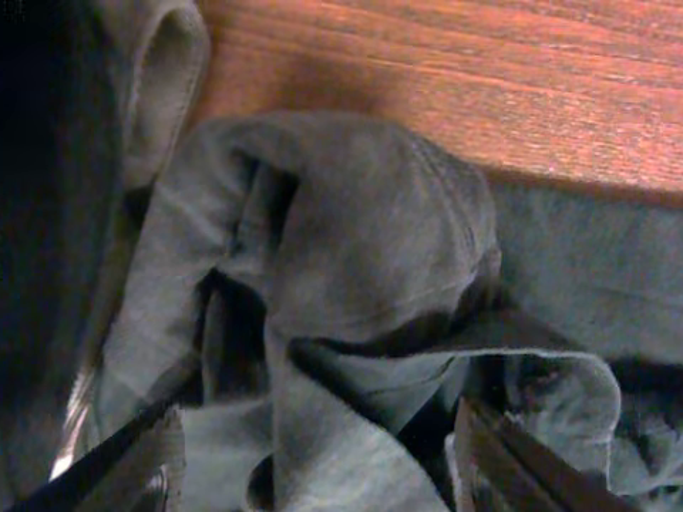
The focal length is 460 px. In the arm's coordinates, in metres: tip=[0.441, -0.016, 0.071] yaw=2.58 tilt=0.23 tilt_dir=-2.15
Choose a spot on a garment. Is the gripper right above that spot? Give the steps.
Garment: pixel (364, 285)
Spot straight below the gripper: (319, 377)
Gap right in the image ≈ 0.010 m
Gap up in the image ≈ 0.023 m
Image right, in the arm's axes = (cos(yaw), sin(yaw)) = (cos(2.58), sin(2.58)) = (-0.846, 0.533)
Image up, in the arm's axes = (-sin(yaw), cos(yaw)) = (-0.533, -0.846)
Move = gap right * image right + gap up * image up = 0.010 * (-0.846, 0.533) + 0.023 * (-0.533, -0.846) = (-0.021, -0.014) m
Target = tip + move = (0.441, -0.016) + (-0.021, -0.014) = (0.420, -0.030) m
Length of the move = sqrt((-0.021)^2 + (-0.014)^2) = 0.025 m
Lined up (within 0.02 m)? 0.025 >= 0.02, so no
